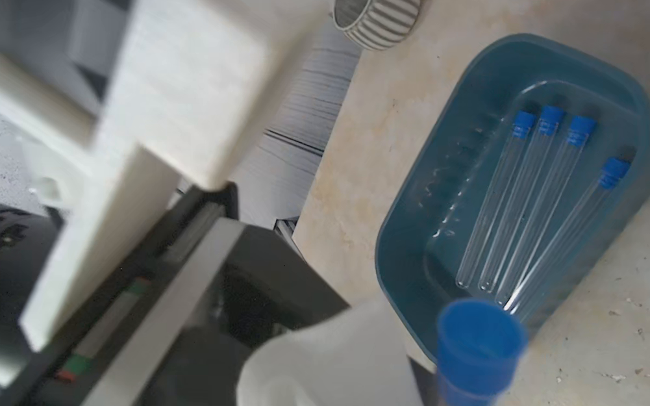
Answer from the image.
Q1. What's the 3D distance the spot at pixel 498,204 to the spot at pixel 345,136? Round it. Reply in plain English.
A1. Around 10 inches, point to point.

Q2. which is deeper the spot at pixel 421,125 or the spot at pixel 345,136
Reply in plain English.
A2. The spot at pixel 345,136.

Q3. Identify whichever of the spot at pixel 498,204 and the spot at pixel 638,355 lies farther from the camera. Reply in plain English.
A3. I think the spot at pixel 498,204.

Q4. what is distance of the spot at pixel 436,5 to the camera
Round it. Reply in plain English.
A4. It's 20 inches away.

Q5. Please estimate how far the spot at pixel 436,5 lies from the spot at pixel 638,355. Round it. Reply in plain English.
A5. Around 15 inches.

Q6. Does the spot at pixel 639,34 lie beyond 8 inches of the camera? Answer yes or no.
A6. yes

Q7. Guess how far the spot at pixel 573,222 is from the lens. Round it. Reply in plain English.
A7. About 14 inches from the camera.

